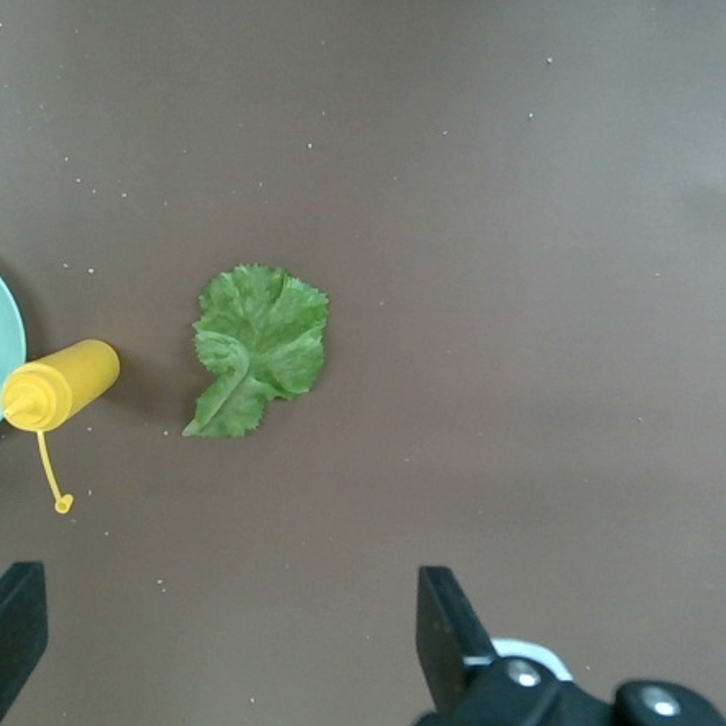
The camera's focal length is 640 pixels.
Suppose the yellow squeeze bottle at (48, 389) gets nudged to the right in the picture; would it end up more centred? yes
Would light from a torch held at the yellow squeeze bottle at (48, 389) have to travel left or right across the picture to reach the green lettuce leaf? right
